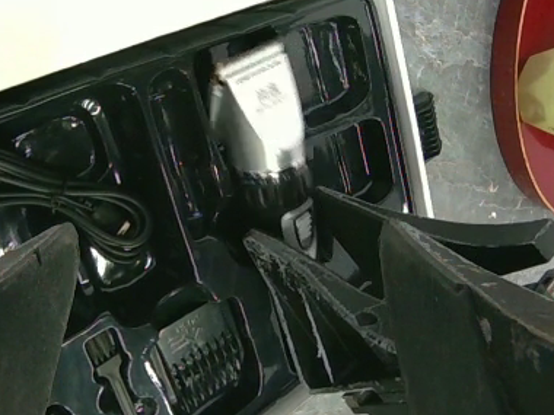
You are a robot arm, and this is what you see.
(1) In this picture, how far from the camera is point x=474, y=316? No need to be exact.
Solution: The camera is 10 centimeters from point x=474, y=316.
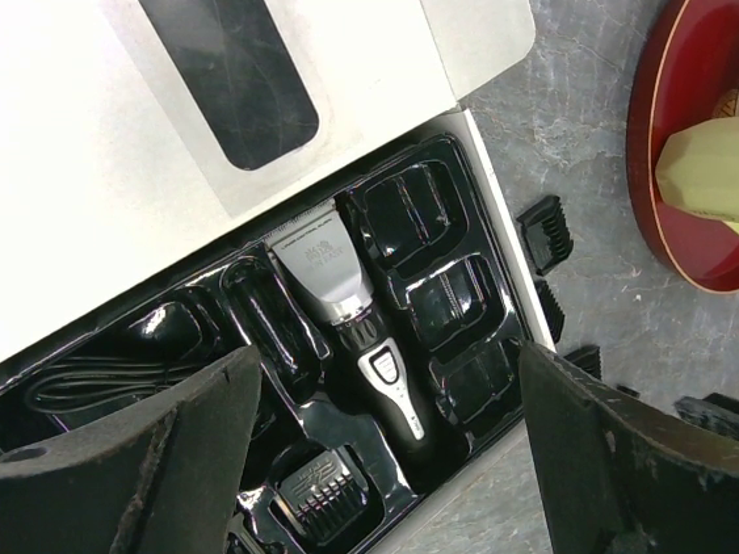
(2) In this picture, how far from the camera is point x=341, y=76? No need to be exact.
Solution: The camera is 23 centimeters from point x=341, y=76.
